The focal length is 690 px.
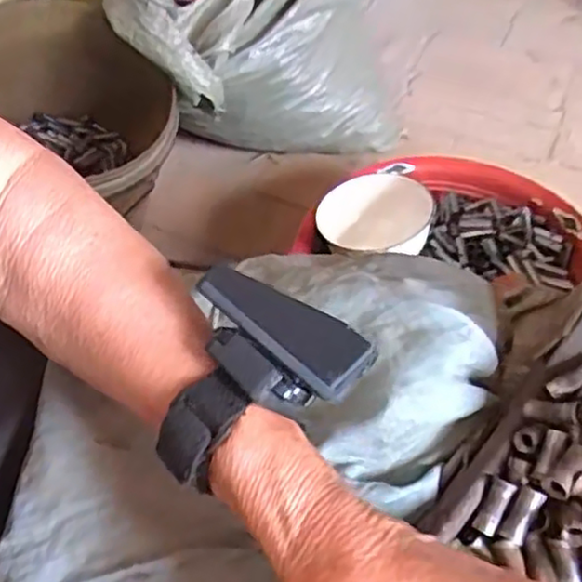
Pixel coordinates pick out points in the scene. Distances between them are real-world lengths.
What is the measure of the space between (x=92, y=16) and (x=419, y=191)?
0.439 m

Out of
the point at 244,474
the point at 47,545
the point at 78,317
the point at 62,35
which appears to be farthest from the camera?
the point at 62,35

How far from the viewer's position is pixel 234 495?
260 millimetres

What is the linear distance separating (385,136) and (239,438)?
90.0 cm

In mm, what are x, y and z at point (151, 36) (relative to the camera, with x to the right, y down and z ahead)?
(-156, -279, 757)

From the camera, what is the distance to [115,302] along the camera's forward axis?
28.6 cm

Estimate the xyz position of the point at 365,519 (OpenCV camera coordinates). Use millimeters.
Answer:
(26, 82, 250)

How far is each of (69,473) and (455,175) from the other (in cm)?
71.9

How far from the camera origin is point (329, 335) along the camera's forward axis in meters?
0.264

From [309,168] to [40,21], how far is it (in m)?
0.445

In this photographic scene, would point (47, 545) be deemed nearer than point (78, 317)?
No

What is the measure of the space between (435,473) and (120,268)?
0.168 meters

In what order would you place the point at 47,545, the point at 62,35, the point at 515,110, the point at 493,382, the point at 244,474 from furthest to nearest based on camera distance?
the point at 515,110 → the point at 62,35 → the point at 493,382 → the point at 47,545 → the point at 244,474

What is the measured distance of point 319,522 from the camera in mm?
247

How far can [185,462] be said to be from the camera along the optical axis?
0.864 ft

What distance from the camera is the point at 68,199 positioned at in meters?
0.309

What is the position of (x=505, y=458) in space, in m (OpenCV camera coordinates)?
(0.096, 0.077, 0.326)

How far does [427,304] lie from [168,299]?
0.433ft

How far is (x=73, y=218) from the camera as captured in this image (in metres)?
0.301

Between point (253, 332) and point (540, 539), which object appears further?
point (540, 539)

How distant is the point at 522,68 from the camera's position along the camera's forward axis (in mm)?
1242

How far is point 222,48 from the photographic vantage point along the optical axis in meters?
0.815
